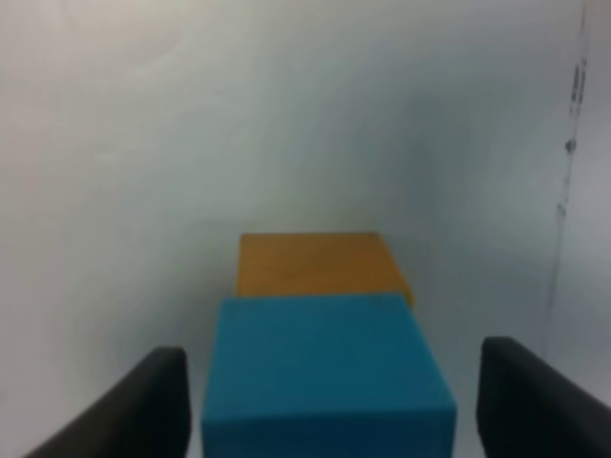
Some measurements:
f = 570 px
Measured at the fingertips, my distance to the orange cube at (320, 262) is 43 mm.
